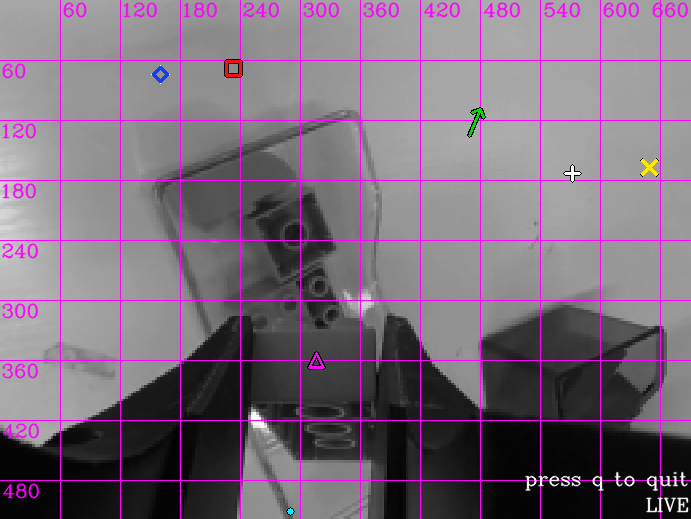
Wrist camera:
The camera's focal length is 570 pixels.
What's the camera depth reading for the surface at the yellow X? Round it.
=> 38 centimeters
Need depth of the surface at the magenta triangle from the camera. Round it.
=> 14 centimeters
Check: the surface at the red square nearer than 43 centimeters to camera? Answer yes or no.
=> Yes
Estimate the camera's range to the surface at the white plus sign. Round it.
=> 35 centimeters
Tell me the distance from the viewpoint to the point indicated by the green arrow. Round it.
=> 31 centimeters
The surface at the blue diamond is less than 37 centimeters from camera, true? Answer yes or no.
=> Yes
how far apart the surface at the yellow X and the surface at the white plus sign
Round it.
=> 7 centimeters
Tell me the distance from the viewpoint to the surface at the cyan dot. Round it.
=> 31 centimeters
